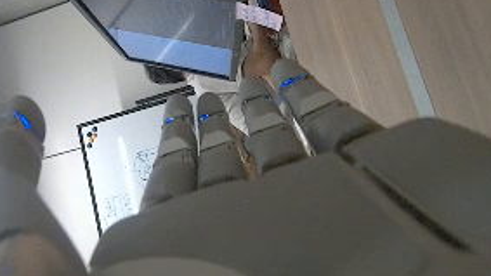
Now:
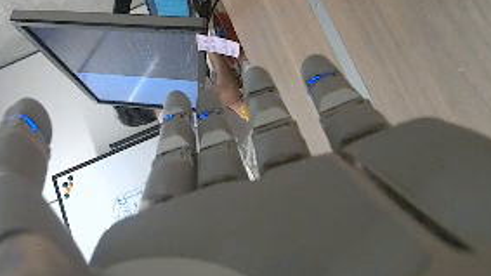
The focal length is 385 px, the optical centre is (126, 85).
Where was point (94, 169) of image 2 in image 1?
[119, 122]
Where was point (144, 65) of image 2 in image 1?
[177, 27]
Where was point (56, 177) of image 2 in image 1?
[81, 127]
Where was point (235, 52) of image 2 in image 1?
[276, 25]
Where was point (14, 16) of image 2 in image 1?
out of view
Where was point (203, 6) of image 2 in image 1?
out of view
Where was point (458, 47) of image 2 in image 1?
out of view
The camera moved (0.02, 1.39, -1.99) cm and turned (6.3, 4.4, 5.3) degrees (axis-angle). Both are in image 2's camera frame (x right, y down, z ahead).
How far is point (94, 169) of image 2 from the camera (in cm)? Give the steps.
In image 1: (119, 122)
Lens distortion: small, but non-square pixels can throw off triangulation
Depth by eye ≈ 213.5 cm
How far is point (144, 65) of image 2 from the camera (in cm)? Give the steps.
In image 1: (177, 27)
Lens distortion: small, but non-square pixels can throw off triangulation
Depth by eye ≈ 87.9 cm
